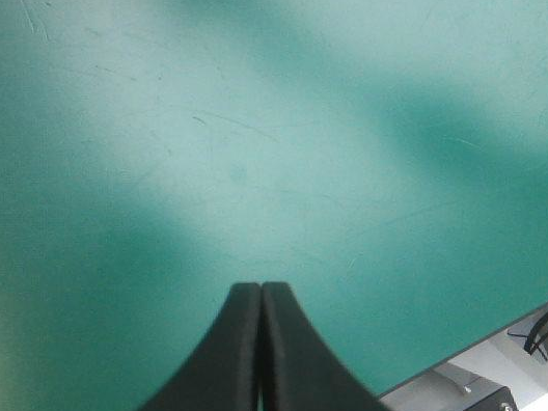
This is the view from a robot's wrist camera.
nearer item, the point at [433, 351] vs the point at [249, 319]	The point at [249, 319].
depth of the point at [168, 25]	28 cm.
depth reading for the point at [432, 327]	33 cm.
